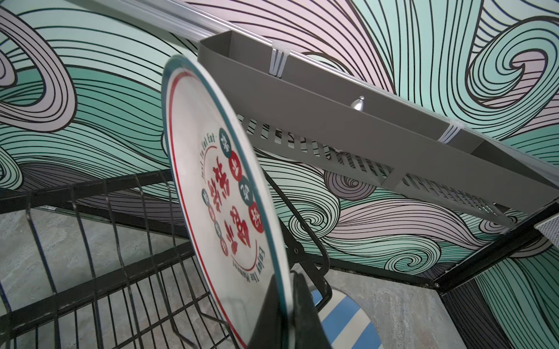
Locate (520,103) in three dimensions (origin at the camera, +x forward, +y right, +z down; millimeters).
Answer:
(312, 371, -102)

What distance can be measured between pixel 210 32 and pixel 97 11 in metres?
0.150

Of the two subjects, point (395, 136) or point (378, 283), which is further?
point (378, 283)

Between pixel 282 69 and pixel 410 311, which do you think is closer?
pixel 282 69

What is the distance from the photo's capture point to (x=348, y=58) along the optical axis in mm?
277

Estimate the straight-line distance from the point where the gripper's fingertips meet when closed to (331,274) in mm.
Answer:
452

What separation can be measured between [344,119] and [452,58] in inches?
9.66

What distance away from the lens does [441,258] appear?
1.860ft

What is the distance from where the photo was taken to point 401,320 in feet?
1.520

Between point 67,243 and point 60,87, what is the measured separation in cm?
25.1

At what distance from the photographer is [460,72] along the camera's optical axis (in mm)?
287

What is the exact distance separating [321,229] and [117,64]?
0.482 metres

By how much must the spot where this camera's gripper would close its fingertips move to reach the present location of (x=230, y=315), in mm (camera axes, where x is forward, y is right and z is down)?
(65, -46, 59)

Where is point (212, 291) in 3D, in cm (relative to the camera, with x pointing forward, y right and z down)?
(17.9, -6.9, 10.2)

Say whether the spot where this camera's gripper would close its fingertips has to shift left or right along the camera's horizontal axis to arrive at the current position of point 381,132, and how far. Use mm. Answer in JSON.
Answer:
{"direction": "right", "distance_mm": 80}

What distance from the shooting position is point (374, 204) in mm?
448

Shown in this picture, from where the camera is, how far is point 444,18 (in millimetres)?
251

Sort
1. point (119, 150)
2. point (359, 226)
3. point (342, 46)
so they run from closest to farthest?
point (342, 46), point (119, 150), point (359, 226)

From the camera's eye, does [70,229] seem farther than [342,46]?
Yes

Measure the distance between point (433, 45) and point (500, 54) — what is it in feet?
0.323

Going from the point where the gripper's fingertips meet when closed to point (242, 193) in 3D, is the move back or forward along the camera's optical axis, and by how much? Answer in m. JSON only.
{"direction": "forward", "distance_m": 0.022}

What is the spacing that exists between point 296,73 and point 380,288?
20.80 inches

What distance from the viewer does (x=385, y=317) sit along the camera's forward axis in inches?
17.96

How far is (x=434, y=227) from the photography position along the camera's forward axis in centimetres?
49.2

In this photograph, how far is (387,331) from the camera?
17.07 inches

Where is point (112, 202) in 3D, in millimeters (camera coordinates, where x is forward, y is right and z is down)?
(424, -379, 61)

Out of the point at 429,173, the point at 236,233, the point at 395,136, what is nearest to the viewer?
the point at 236,233
